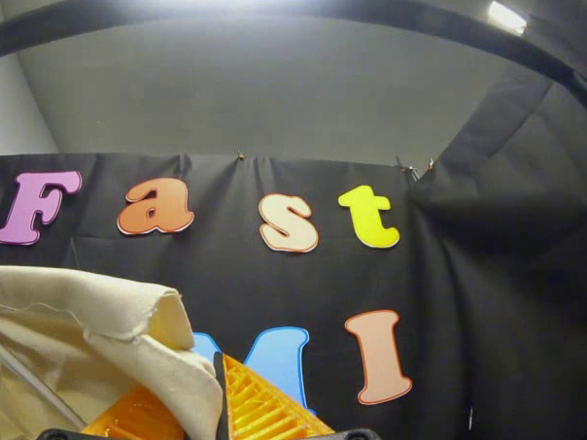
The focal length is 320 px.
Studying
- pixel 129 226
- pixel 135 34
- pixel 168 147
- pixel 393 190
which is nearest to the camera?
pixel 129 226

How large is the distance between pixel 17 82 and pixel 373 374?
2928mm

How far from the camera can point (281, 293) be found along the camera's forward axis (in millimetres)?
753

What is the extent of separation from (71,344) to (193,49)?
7.431 ft

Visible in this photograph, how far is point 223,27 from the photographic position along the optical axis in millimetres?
1669

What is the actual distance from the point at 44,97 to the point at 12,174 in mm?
1812

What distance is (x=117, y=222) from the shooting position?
30.55 inches

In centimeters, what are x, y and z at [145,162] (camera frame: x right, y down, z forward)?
(-49.8, -22.8, 95.9)

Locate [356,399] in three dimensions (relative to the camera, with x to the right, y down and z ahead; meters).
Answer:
(0.177, 0.460, 0.605)

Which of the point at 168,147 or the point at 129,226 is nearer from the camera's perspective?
the point at 129,226

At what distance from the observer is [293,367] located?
63.1 centimetres

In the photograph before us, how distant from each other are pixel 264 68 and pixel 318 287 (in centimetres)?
191.0

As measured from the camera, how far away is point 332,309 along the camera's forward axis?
2.473ft

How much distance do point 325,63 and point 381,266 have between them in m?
1.82

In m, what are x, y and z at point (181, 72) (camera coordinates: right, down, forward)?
(-0.755, -1.251, 1.949)

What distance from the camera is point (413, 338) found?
73.8 cm

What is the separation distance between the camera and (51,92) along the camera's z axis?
179.0 centimetres

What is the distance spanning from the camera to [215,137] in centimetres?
258.2

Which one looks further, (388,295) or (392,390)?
(388,295)

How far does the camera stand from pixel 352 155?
2.93 meters

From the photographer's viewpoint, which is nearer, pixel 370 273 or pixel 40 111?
pixel 370 273

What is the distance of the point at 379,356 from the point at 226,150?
8.123 ft

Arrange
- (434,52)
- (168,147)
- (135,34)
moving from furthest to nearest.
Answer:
(168,147) > (434,52) > (135,34)
